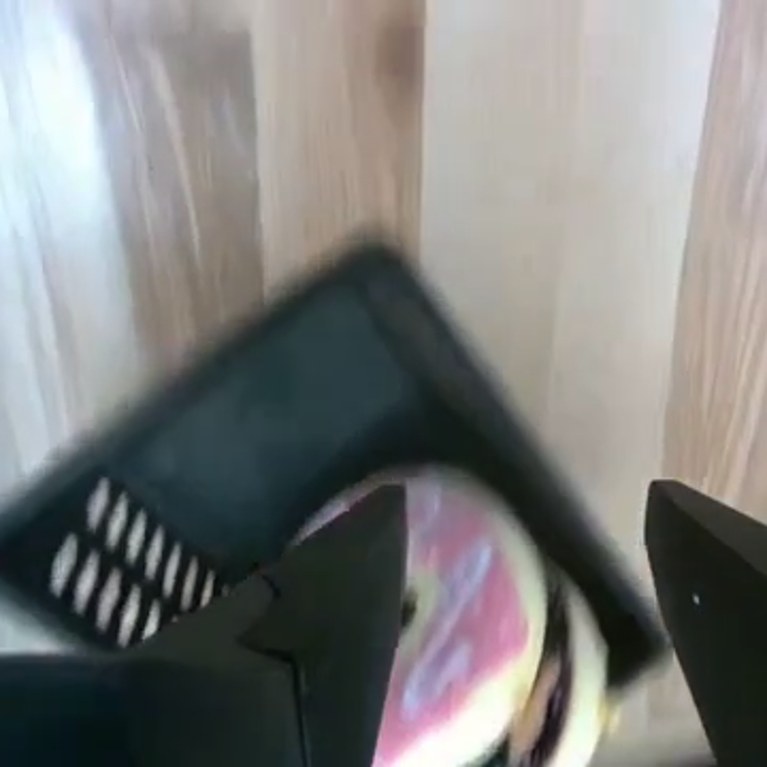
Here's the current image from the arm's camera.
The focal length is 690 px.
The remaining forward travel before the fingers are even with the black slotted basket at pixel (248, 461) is 8.6 cm.
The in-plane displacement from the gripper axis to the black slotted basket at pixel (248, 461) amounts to 7.6 cm left and 3.3 cm down.
